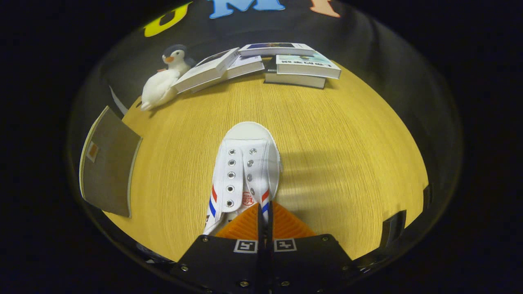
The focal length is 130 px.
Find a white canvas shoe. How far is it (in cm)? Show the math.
Pixel: (247, 165)
Opposite edges: (212, 175), (277, 186)
Size in pixels = sqrt((277 - 212)**2 + (186 - 175)**2) = 66 px
Physical size ~ 8.2 cm
Depth = focal length * physical size / size in pixels = 130 * 8.2 / 66 = 16.2 cm
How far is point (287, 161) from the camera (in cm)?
20.6
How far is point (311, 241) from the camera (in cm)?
6.5
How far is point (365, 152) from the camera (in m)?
0.198
